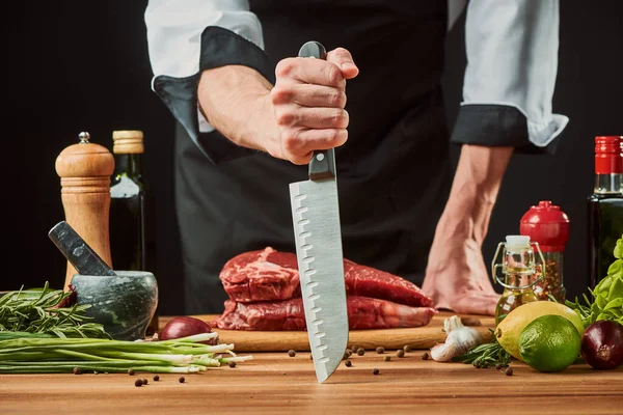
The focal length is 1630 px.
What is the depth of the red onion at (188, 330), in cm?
162.4
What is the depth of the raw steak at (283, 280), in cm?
173.8
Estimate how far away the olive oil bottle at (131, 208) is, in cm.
175.0
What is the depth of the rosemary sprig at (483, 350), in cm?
156.1
